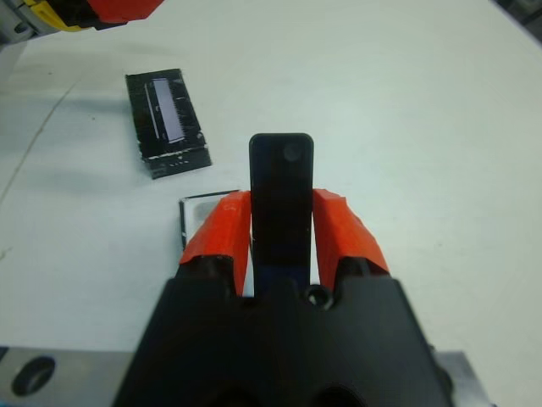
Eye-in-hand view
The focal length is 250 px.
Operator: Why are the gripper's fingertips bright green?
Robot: They aren't green; they're orange-red.
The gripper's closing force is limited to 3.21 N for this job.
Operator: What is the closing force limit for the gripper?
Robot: 3.21 N
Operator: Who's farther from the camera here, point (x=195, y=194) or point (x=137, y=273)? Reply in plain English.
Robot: Of point (x=195, y=194) and point (x=137, y=273), the more remote from the camera is point (x=195, y=194).
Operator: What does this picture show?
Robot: A gripper with orange-red fingertips is around a dark, flat rectangular object above a pale surface, with another black rectangular item lying nearby and part of another device at the top left.
